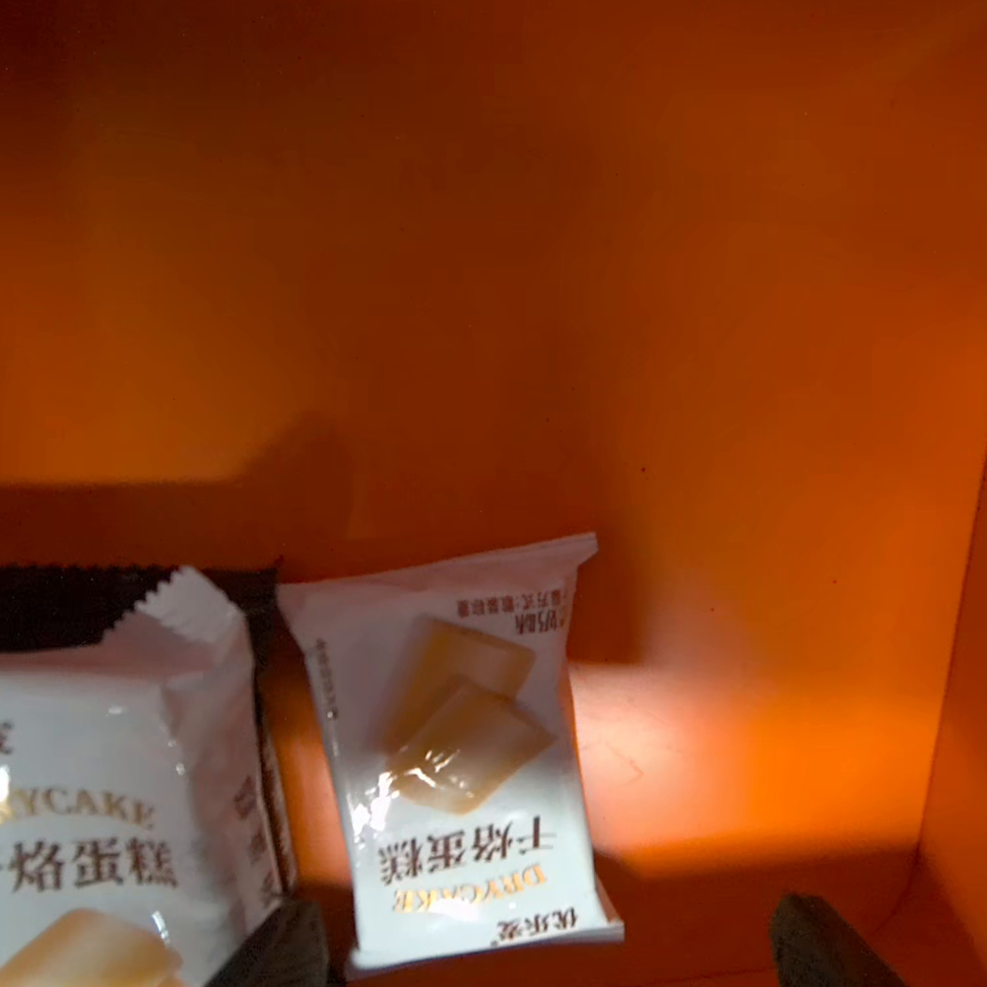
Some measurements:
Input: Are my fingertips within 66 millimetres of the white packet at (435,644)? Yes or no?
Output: yes
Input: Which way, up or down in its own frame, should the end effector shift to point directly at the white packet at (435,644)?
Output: up
